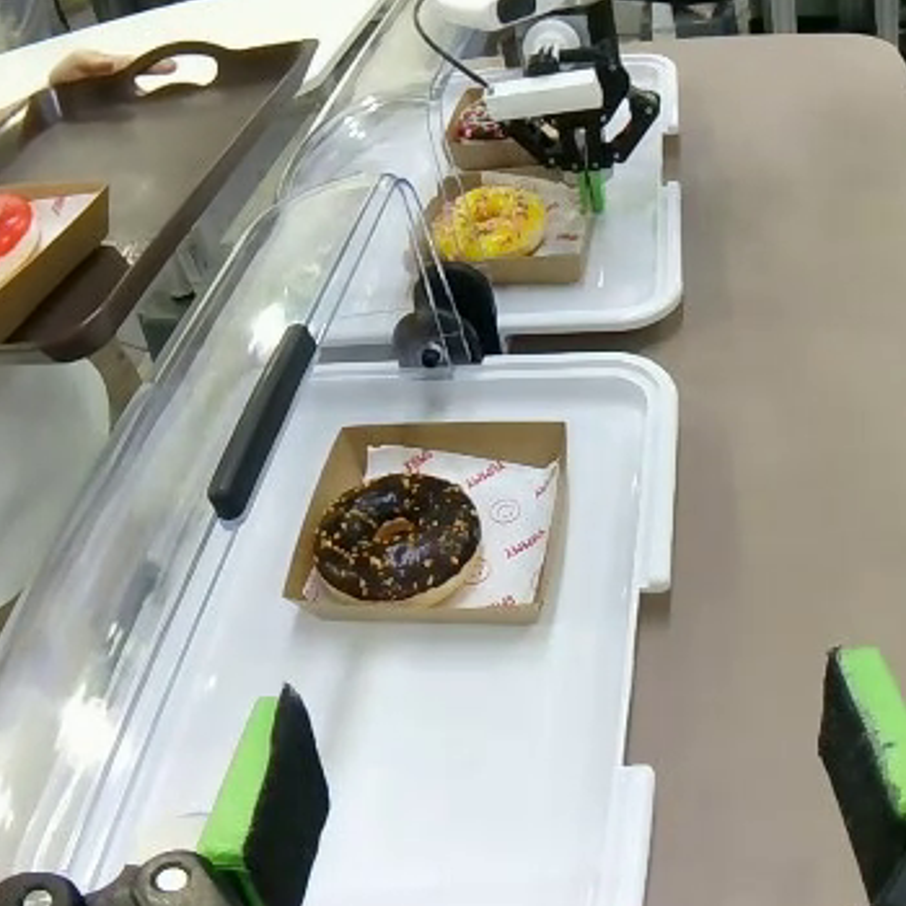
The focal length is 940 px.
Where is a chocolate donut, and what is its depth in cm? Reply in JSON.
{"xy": [397, 542], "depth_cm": 50.6}
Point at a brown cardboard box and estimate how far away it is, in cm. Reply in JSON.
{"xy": [513, 443], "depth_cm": 55.8}
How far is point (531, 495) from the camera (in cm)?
54.1
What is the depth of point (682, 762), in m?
0.42
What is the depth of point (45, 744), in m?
0.29
